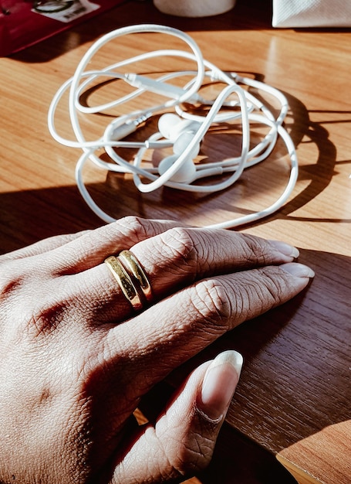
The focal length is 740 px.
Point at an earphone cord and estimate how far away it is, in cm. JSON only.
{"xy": [175, 103], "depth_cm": 35.0}
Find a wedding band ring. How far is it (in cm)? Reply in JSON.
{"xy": [130, 278], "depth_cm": 24.7}
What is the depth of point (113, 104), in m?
0.354
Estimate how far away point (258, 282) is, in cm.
25.4
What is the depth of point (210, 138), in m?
0.339
